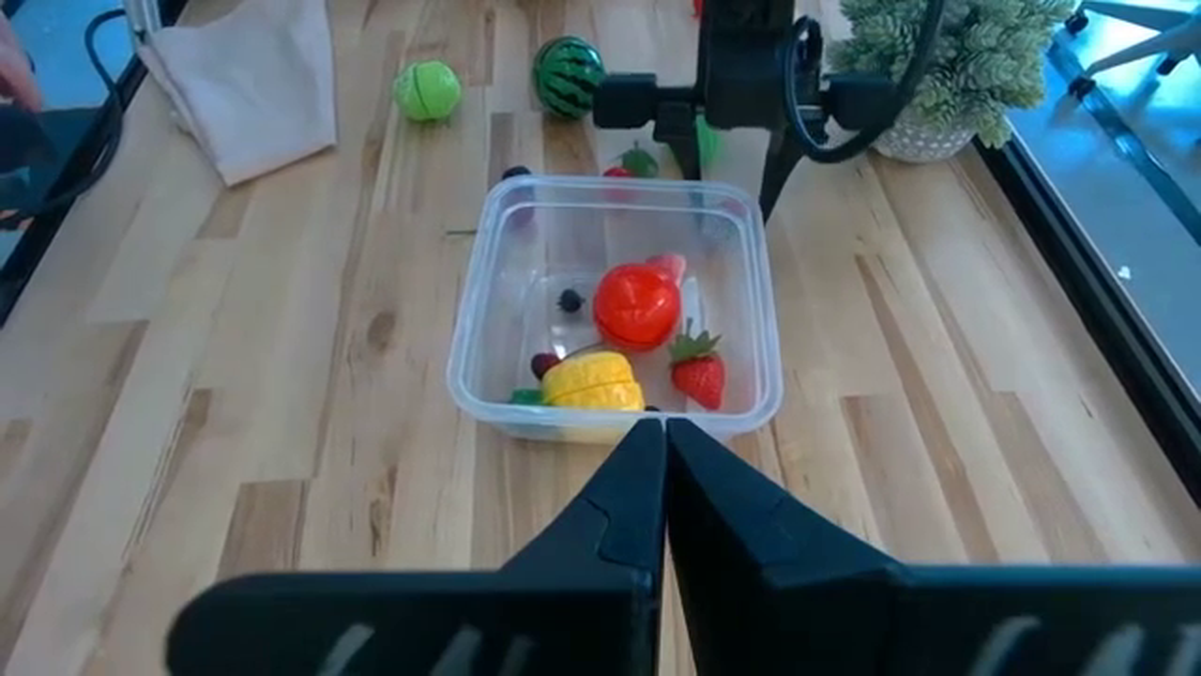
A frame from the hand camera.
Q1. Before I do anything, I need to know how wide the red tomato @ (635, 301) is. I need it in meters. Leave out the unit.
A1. 0.053

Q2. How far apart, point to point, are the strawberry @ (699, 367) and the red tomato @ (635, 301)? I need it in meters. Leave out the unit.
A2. 0.054

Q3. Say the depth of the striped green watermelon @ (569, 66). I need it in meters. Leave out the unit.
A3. 0.480

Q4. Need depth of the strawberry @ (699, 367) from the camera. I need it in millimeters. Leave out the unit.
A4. 362

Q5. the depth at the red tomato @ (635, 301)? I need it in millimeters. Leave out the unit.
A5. 367

